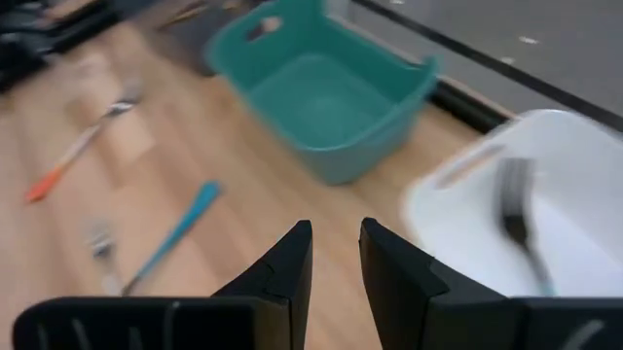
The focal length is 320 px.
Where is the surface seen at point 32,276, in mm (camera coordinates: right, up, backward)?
(-273, -99, -309)

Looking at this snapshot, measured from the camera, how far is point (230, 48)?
33.7 centimetres

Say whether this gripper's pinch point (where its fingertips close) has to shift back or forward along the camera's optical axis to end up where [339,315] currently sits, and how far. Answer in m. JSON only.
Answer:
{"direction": "forward", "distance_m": 0.134}

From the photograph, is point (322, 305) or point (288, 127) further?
point (288, 127)

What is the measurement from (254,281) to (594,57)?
189.1 centimetres

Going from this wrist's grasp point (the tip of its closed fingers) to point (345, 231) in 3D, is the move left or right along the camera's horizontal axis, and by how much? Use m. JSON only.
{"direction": "right", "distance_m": 0.021}

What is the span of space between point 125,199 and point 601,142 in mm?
411

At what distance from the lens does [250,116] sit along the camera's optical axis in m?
0.370

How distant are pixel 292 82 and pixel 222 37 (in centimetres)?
9.4

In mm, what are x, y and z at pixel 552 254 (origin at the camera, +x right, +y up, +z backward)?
(184, -59, -235)

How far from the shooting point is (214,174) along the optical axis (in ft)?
1.098

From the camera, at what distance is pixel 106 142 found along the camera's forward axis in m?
0.390

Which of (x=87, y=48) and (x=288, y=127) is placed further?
(x=87, y=48)

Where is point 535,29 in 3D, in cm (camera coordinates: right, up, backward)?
(109.9, 71.1, -150.8)

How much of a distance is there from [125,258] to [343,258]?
0.686ft

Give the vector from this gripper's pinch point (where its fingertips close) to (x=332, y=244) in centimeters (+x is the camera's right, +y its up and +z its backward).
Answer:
(1.0, -4.1, -16.4)

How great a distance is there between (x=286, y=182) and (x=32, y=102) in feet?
1.403

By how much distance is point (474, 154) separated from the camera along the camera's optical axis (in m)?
0.209

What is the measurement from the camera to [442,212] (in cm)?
25.7

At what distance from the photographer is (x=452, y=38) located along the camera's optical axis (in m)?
1.573

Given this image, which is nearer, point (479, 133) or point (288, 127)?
point (479, 133)

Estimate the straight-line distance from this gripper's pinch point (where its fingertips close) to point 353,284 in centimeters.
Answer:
16.1

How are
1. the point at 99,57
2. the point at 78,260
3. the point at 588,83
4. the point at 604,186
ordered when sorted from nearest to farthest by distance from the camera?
the point at 604,186
the point at 78,260
the point at 99,57
the point at 588,83

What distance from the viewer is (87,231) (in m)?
0.326

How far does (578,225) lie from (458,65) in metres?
1.445

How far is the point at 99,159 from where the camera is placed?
37.6 centimetres

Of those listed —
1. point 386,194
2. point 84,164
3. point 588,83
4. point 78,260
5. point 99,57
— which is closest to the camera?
point 386,194
